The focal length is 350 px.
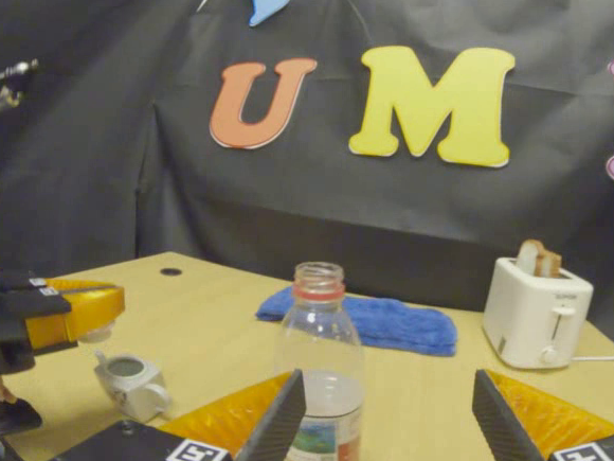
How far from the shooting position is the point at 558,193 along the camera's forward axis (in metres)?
0.527

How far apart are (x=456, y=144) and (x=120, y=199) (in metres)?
1.174

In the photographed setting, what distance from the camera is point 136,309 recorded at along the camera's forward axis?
589 millimetres

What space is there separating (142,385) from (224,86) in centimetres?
105.9

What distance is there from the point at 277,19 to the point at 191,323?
3.540 ft

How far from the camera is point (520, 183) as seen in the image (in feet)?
1.878

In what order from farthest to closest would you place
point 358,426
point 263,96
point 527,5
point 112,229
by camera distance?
1. point 112,229
2. point 263,96
3. point 527,5
4. point 358,426

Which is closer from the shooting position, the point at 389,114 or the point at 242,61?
the point at 389,114

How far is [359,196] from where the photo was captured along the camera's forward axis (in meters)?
0.772

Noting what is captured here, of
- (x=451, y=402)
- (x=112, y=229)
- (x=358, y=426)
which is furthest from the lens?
(x=112, y=229)

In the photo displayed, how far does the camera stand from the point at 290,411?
0.124 metres

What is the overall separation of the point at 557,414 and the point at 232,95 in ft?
3.793

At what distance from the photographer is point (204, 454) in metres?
0.072

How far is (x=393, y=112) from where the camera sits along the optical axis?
72.9 cm

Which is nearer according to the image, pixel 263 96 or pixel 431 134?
pixel 431 134

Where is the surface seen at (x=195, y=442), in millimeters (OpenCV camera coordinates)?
(-38, 69, 78)

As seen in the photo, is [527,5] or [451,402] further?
[527,5]

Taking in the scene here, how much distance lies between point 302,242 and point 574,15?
3.194 ft

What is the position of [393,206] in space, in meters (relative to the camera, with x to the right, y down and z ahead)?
(0.188, -0.061, 0.729)

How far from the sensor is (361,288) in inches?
31.54

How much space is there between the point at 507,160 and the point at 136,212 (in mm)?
1272

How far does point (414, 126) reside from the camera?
2.291 ft

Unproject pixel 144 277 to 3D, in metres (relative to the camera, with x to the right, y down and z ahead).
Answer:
(-0.429, 0.132, 0.803)
